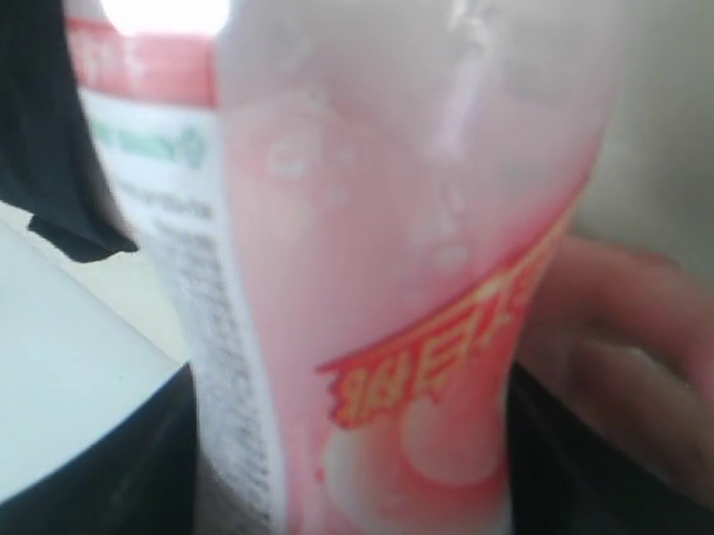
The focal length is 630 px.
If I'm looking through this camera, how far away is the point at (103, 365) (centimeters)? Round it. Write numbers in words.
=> forty-seven centimetres
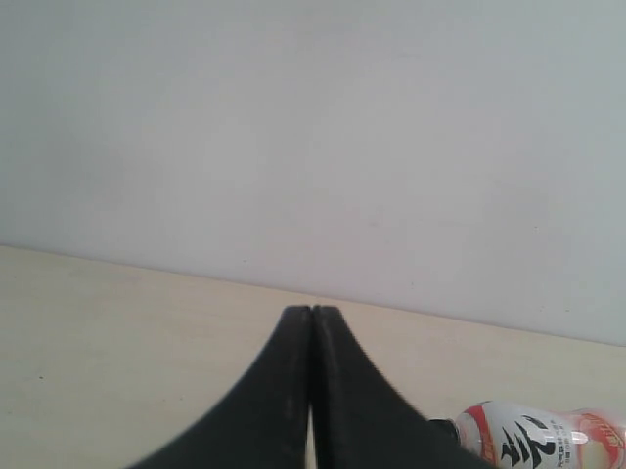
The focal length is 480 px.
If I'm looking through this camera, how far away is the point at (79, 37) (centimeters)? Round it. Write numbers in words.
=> sixty centimetres
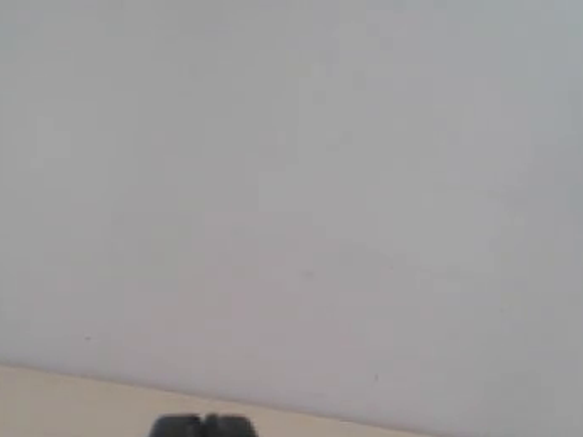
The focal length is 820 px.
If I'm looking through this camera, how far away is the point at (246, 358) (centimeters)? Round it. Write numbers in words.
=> seventy-one centimetres
